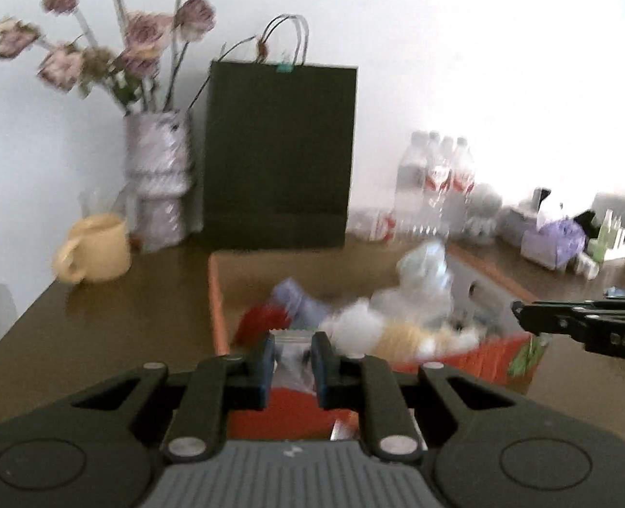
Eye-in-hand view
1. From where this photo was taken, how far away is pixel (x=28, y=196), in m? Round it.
0.64
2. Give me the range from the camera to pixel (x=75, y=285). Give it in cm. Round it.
46
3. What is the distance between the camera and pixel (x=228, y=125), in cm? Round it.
56
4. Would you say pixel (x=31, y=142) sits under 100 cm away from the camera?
Yes
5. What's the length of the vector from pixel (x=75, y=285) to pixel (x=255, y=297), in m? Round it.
0.28
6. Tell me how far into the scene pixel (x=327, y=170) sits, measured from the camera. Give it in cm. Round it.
61
